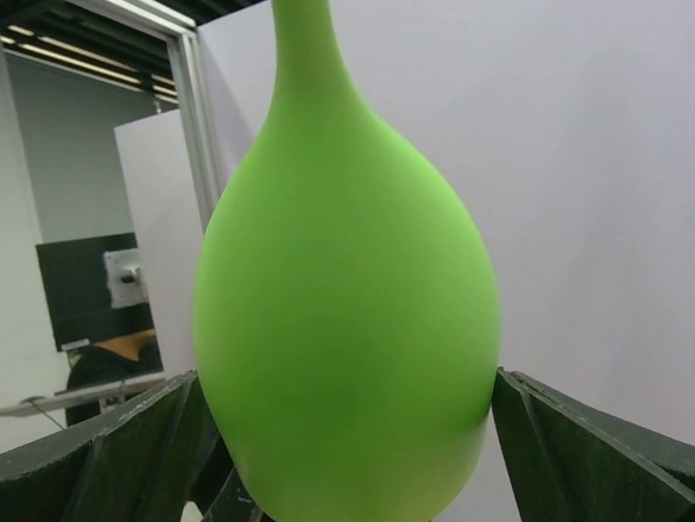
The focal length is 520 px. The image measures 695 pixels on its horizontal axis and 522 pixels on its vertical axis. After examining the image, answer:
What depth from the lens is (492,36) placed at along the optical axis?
0.590 m

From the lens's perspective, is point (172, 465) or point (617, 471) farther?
point (172, 465)

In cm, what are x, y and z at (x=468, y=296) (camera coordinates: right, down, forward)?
(2.6, 0.8, 11.1)

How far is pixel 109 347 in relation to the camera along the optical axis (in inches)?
82.51

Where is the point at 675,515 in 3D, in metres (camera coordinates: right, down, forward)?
(0.041, 0.032, 0.062)

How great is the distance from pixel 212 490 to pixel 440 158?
1.672 feet

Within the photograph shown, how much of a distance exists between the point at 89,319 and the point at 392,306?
2.290 metres

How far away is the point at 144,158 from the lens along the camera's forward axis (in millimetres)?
934

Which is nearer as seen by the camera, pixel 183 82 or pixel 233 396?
pixel 233 396

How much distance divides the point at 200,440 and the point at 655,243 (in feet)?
1.821

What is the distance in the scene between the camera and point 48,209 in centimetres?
348.4

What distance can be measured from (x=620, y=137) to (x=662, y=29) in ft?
0.367

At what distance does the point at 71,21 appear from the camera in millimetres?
3483

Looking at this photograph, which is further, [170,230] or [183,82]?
[170,230]

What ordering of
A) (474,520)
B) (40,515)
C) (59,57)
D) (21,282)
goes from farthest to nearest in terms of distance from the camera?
(59,57) → (21,282) → (474,520) → (40,515)

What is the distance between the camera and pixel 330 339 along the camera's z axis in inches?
4.00

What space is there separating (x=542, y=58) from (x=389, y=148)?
1.811 ft

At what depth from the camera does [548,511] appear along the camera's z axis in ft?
0.336

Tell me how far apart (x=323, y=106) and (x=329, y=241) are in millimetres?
25

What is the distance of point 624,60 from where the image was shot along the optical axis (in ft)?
1.764

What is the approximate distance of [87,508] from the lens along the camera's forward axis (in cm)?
8.0

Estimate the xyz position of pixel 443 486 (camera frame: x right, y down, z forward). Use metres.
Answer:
(0.023, 0.054, 0.121)

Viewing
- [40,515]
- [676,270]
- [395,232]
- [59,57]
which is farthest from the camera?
[59,57]
